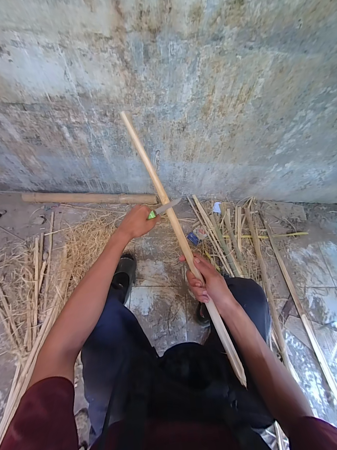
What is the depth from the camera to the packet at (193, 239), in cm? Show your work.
Edges: (188, 233), (198, 244)
Physical size across the view ≈ 9.1 cm
Apparent size = sqrt((198 - 188)^2 + (244 - 233)^2) = 15 px
Focal length ≈ 170 px
Depth = focal length * physical size / apparent size = 170 * 9.1 / 15 = 103.1 cm
